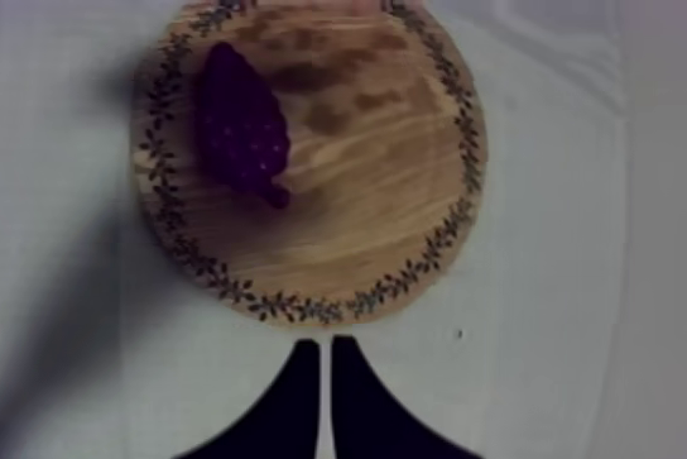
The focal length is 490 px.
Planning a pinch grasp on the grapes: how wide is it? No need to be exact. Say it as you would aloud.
Sixty-five millimetres
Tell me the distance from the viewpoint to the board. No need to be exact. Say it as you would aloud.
Four hundred five millimetres
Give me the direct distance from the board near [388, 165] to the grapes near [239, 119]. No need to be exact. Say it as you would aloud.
One hundred forty millimetres
